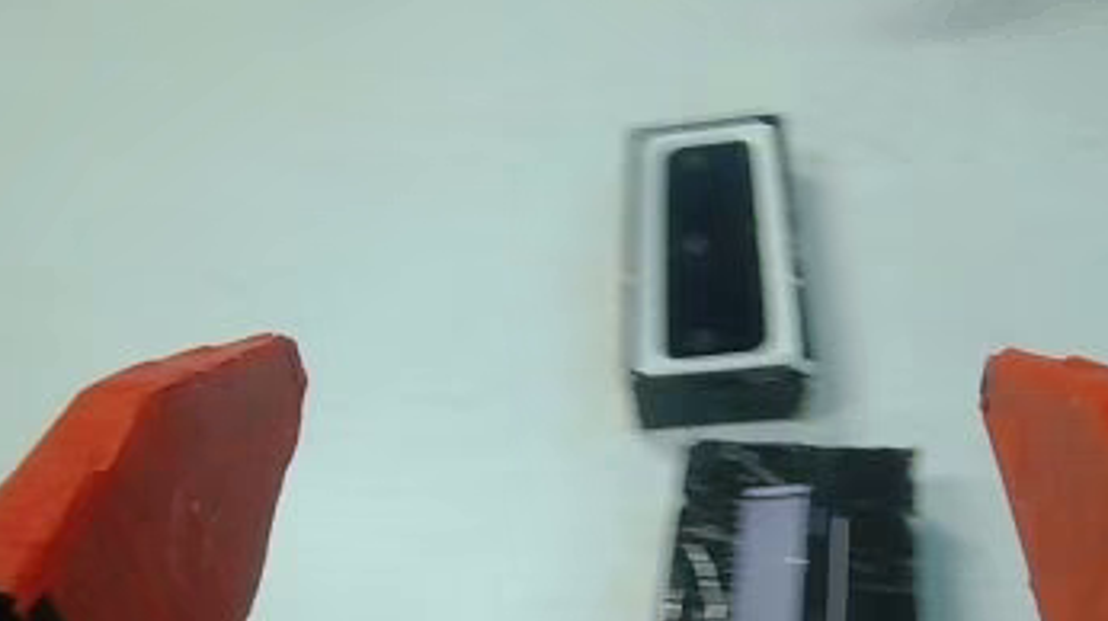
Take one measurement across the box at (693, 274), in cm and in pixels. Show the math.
Physical span ≈ 5.3 cm
Edge pixels: (624, 281), (799, 264)
Span in pixels = √((799 − 624)² + (281 − 264)²) = 176 px
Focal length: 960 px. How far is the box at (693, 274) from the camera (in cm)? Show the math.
Distance from the camera = focal length × physical span / span in pixels = 960 × 5.3 / 176 = 28.9 cm
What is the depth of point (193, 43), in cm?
46.1
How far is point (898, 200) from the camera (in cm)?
32.9
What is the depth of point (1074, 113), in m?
0.34
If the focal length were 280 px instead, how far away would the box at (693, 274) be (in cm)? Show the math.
Distance from the camera = focal length × physical span / span in pixels = 280 × 5.3 / 176 = 8.4 cm
